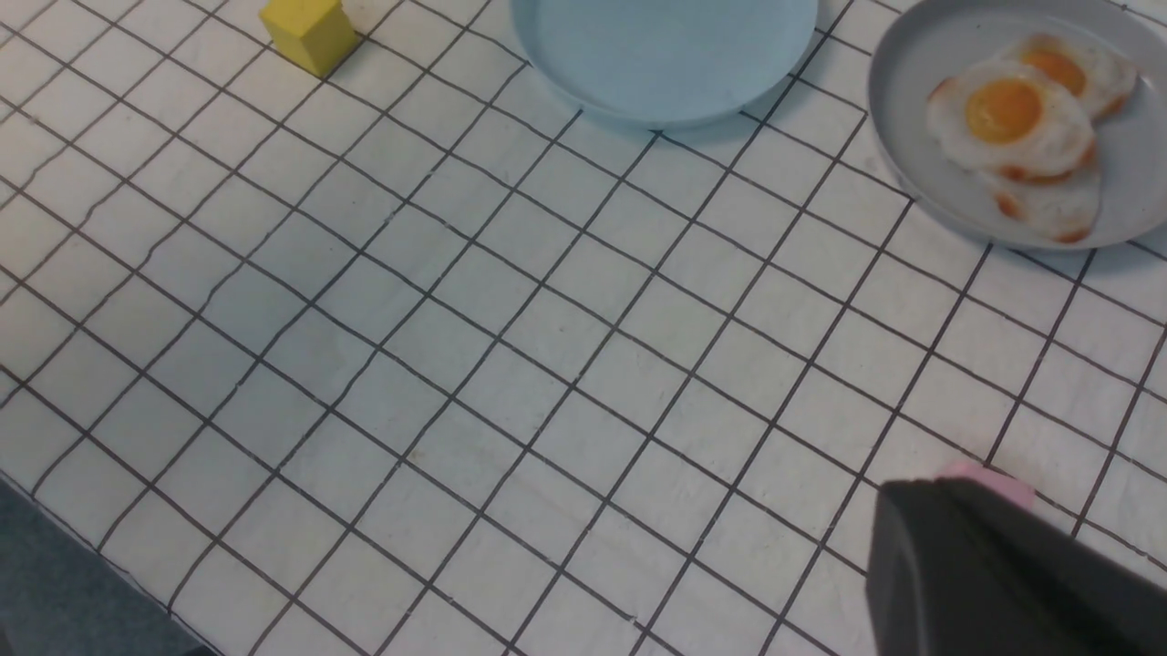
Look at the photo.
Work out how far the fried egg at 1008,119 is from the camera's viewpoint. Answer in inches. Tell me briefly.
18.3 inches or so.
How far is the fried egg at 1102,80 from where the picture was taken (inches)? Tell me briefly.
19.1 inches or so.
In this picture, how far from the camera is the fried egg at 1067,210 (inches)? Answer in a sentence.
The depth is 18.0 inches.
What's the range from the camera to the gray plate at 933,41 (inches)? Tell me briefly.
Roughly 20.0 inches.
